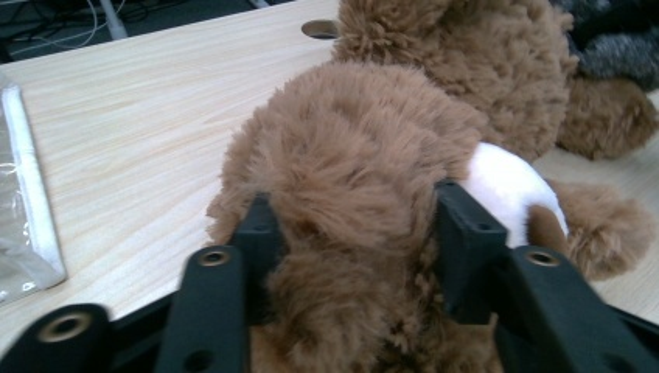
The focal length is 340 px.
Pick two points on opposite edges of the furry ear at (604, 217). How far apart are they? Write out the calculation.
Physical size: about 4.3 cm
Edge pixels: (597, 185), (618, 274)
Size in pixels = sqrt((618 - 597)^2 + (274 - 185)^2) = 91 px
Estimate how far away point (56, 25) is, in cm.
165.5
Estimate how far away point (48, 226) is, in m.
0.18
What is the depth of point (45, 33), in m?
1.61
